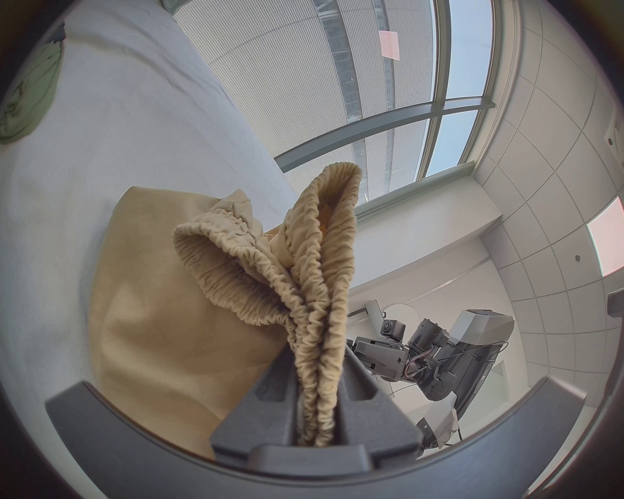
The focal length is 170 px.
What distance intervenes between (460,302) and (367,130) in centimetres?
275.7

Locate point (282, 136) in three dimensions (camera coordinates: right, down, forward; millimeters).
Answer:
(-221, -863, 1131)

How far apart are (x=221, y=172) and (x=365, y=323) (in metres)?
2.535

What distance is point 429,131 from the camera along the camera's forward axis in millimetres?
1324

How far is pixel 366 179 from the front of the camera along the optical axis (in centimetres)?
172.3

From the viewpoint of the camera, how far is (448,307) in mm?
2093

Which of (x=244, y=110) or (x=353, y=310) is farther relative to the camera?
(x=353, y=310)

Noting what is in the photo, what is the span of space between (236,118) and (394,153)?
1549mm

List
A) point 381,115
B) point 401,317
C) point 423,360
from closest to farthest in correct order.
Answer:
point 423,360 → point 381,115 → point 401,317

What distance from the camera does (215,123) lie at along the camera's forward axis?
1.313 ft

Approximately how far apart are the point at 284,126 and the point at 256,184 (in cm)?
82.9

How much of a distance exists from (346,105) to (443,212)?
174.8 cm

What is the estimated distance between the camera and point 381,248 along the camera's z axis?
1933mm

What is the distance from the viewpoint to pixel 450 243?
1.727m

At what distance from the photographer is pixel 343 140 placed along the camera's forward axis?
117.2 centimetres

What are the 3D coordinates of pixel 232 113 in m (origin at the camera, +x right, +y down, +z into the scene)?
(-0.359, -0.619, 0.593)

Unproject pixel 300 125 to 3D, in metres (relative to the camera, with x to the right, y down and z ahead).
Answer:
(-0.081, -0.933, 1.092)

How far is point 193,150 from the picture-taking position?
0.267 m

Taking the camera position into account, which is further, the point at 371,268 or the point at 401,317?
the point at 401,317

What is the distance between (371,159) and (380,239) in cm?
93.1

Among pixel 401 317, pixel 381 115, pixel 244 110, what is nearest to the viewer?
pixel 244 110

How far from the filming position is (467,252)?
2186 millimetres

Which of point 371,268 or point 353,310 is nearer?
point 371,268
